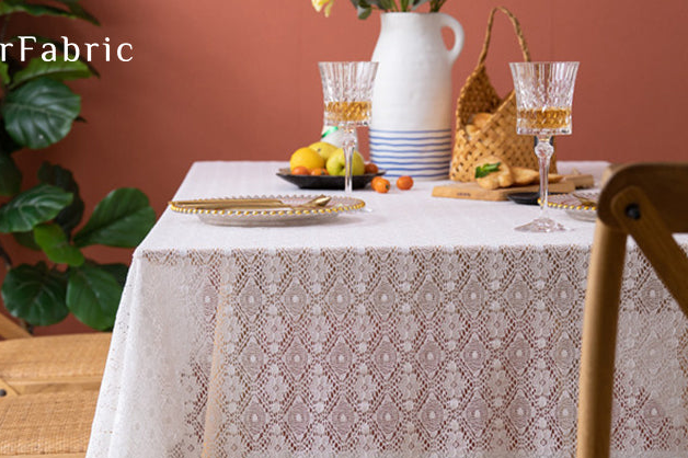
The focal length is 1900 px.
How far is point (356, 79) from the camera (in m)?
2.699
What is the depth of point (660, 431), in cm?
227.4
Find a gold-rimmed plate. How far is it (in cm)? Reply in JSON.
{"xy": [267, 210], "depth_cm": 244.3}
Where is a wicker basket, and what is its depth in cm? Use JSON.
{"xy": [499, 121], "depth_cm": 290.8}
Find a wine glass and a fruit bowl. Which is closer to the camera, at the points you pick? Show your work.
Wine glass: pixel (545, 118), depth ≈ 247.6 cm
Fruit bowl: pixel (325, 180), depth ≈ 293.7 cm
Compare the depths: 247.6 < 293.7
Closer to the camera: wine glass
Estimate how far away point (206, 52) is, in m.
3.815
